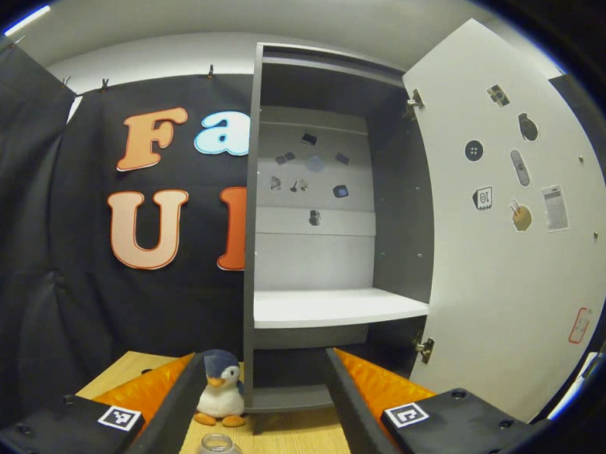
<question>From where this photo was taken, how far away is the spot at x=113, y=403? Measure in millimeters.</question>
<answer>I'd estimate 54 mm.</answer>
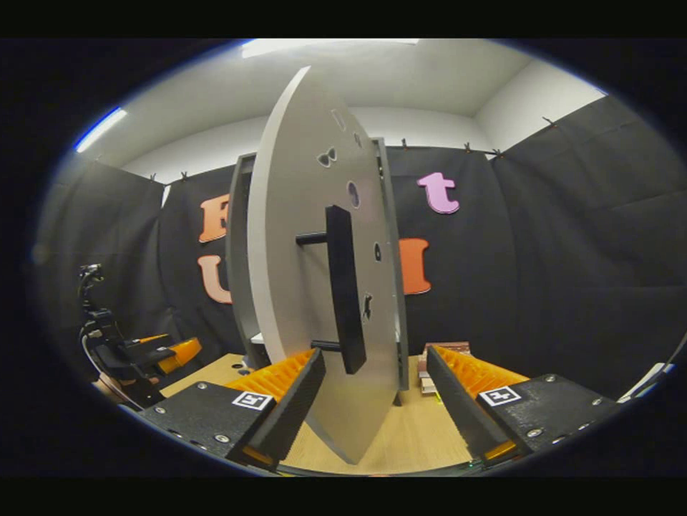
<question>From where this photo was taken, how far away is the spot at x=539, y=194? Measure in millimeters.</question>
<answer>I'd estimate 783 mm.</answer>
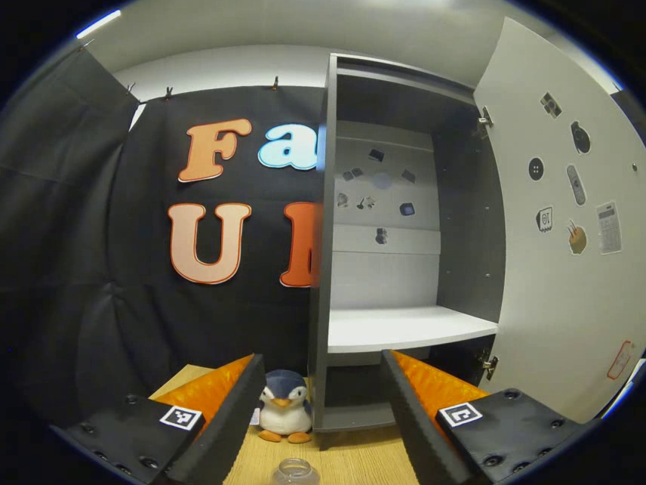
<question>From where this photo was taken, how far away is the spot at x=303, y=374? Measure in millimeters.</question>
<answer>I'd estimate 734 mm.</answer>
